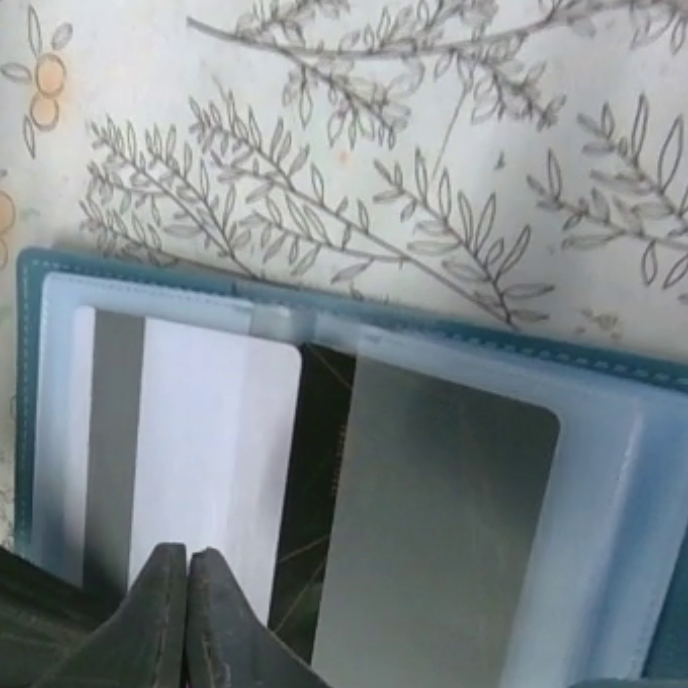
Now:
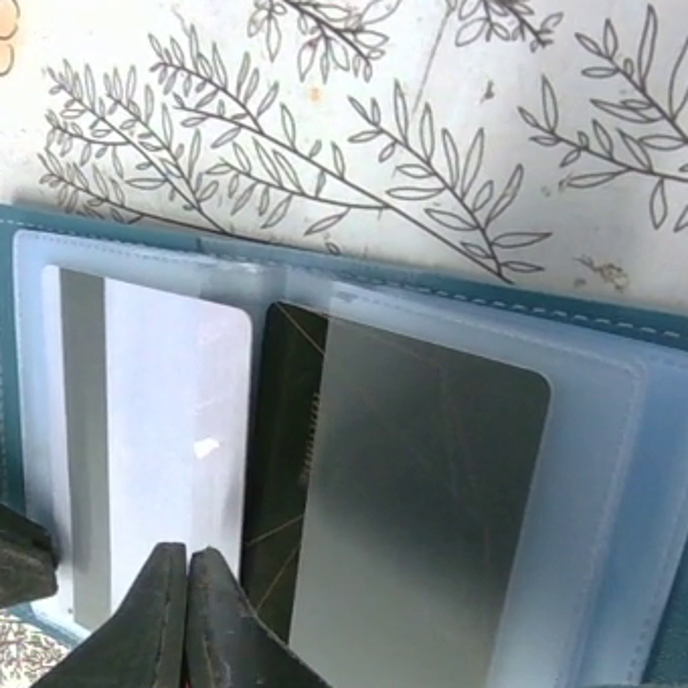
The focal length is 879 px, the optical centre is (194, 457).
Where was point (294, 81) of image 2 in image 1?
[324, 146]
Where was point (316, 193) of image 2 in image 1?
[342, 245]
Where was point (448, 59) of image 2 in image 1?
[464, 132]
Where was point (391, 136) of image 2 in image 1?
[412, 197]
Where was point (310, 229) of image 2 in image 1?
[336, 277]
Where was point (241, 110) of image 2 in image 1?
[274, 169]
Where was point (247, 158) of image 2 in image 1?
[279, 212]
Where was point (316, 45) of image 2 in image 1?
[345, 115]
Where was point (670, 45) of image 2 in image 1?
[659, 129]
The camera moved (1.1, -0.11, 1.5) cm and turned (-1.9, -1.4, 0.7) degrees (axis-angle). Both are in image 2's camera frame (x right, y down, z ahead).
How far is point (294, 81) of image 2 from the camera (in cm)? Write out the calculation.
Match in image 1: (324, 146)
Lens distortion: small
With the camera's turn undone = (324, 146) rotated by (1.9, 1.4, -0.7) degrees = (344, 110)
Parallax in x = 344 − 294 = 50 px
Pixels from centre = 344 − 194 = 150 px
Depth = (focal length × move right − pixels from centre × move ahead) / parallax = (879 × 1.1 − 150 × 1.5) / 50 = (966.9 − 225) / 50 = 741.9 / 50 = 14.8 cm
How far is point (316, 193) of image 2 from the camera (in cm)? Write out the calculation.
Match in image 1: (342, 245)
Lens distortion: small
With the camera's turn undone = (342, 245) rotated by (1.9, 1.4, -0.7) degrees = (363, 211)
Parallax in x = 363 − 316 = 47 px
Pixels from centre = 363 − 194 = 169 px
Depth = (focal length × move right − pixels from centre × move ahead) / parallax = (879 × 1.1 − 169 × 1.5) / 47 = (966.9 − 253.5) / 47 = 713.4 / 47 = 15.2 cm
